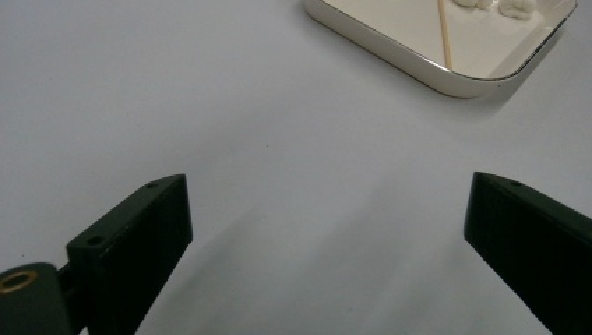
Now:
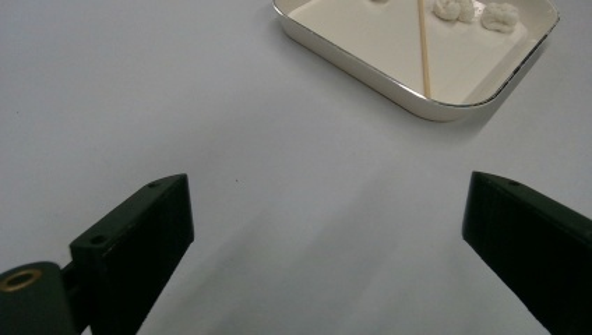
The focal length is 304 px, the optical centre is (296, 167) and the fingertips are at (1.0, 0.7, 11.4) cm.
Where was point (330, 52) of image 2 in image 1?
[355, 30]
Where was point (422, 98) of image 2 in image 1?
[446, 71]
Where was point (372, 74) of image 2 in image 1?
[397, 49]
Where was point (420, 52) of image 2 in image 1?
[441, 34]
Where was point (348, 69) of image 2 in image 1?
[372, 46]
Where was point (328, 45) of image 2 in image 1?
[354, 22]
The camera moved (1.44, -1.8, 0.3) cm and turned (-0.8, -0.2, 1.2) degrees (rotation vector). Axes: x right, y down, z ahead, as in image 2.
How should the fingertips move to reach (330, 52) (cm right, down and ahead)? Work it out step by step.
In image 1: (355, 30)
Lens distortion: small
With the camera's turn undone = (355, 30) rotated by (0.8, 0.2, -1.2) degrees = (354, 24)
Shift in y = 24 - 52 = -28 px
Pixels from centre = 24 - 167 = -143 px
Depth = (focal length * move down - pixels from centre * move ahead) / shift = (304 * (-1.8) - (-143) * 0.3) / (-28) = (-547.2 - (-42.9)) / (-28) = -504.3 / (-28) = 18.0 cm
Right of the camera = (x - centre x) * depth / focal length = (330 - 296) * 18.0 / 304 = 2.0 cm
Down from the camera = (y - centre y) * depth / focal length = (52 - 167) * 18.0 / 304 = -6.8 cm
From the fingertips = (right, down, depth) - fingertips = (2.0, -6.8, 18.0) - (1.0, 0.7, 11.4) = (1.0, -7.5, 6.6) cm
Between the fingers? no
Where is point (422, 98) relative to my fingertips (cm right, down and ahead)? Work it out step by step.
In image 1: (446, 71)
Lens distortion: small
With the camera's turn undone = (446, 71) rotated by (0.8, 0.2, -1.2) degrees = (446, 63)
Shift in y = 63 - 98 = -35 px
Pixels from centre = 63 - 167 = -104 px
Depth = (focal length * move down - pixels from centre * move ahead) / shift = (304 * (-1.8) - (-104) * 0.3) / (-35) = (-547.2 - (-31.2)) / (-35) = -516 / (-35) = 14.7 cm
Right of the camera = (x - centre x) * depth / focal length = (422 - 296) * 14.7 / 304 = 6.1 cm
Down from the camera = (y - centre y) * depth / focal length = (98 - 167) * 14.7 / 304 = -3.3 cm
From the fingertips = (right, down, depth) - fingertips = (6.1, -3.3, 14.7) - (1.0, 0.7, 11.4) = (5.1, -4.0, 3.3) cm
Between the fingers? no
